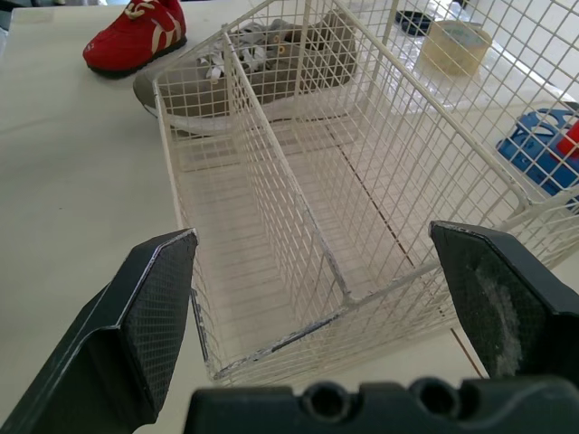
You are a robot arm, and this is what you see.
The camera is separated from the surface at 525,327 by 2.5 in.
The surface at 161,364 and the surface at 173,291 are 0.6 in apart.
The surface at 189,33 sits 21.2 in from the camera.
